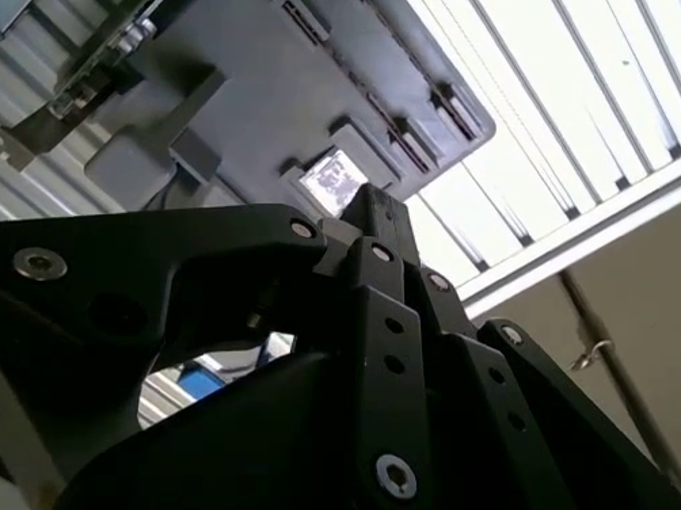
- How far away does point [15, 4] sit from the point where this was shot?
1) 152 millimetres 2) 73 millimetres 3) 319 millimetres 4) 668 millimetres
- 3
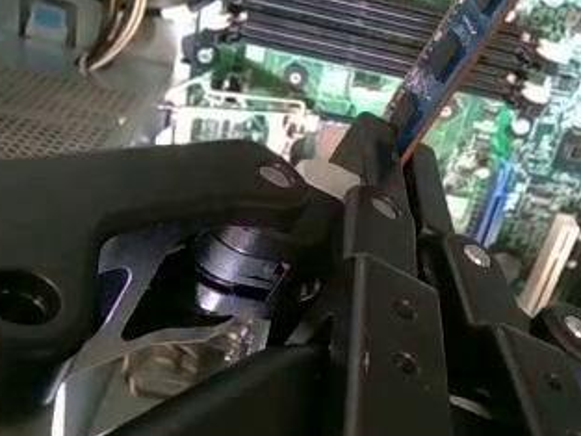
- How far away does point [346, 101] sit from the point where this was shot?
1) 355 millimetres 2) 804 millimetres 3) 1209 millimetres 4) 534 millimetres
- 1
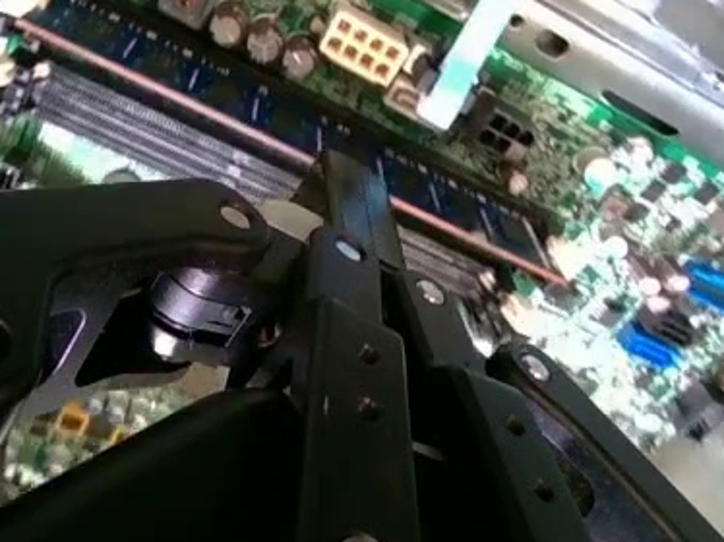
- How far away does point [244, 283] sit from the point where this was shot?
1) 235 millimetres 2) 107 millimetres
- 2
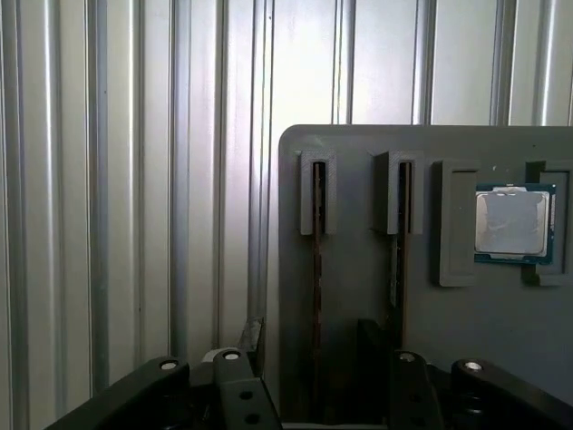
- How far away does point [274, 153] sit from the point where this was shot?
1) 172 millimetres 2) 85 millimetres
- 1
